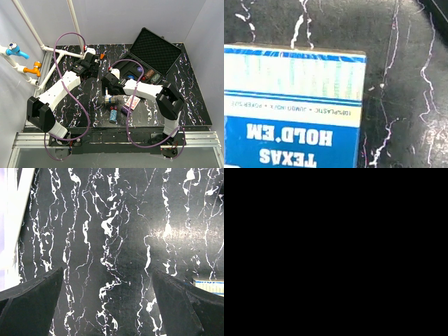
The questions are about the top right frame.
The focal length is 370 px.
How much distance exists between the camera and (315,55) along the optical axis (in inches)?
6.56

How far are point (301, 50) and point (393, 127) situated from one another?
0.06 metres

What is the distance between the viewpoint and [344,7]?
0.18 m

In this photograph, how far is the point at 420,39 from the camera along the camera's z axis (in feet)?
0.60

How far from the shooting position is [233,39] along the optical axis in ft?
0.62

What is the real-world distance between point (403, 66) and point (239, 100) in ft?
0.26

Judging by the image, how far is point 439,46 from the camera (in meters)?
0.18

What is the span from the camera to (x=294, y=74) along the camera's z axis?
0.552 ft

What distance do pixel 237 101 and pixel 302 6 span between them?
5.5 cm

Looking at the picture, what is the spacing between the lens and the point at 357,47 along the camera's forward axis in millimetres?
186

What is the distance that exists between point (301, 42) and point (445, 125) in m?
0.08

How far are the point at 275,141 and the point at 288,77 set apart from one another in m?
0.03

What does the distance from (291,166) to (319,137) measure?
2.1 centimetres

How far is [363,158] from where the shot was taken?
7.71 inches

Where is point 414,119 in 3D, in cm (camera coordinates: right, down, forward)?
(3.9, 1.8, 19.1)

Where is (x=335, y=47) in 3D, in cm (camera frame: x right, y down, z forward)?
(-0.1, -1.8, 18.7)

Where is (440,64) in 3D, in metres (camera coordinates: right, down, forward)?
(0.050, -0.009, 0.185)

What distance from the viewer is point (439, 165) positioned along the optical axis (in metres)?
0.19
